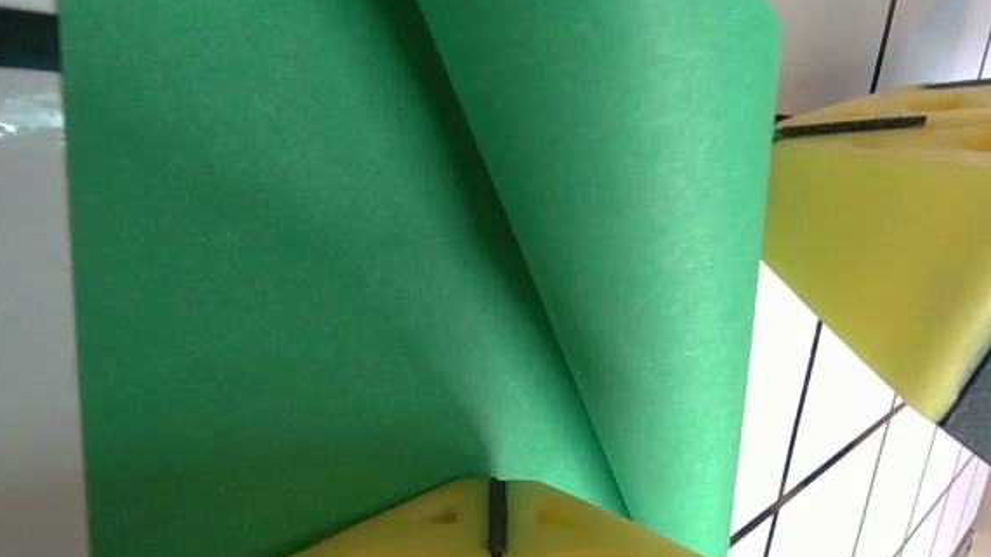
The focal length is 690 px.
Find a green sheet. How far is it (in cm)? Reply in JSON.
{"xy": [419, 203], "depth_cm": 7.5}
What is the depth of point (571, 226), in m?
0.072
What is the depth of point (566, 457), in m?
0.106
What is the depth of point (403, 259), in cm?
7.6
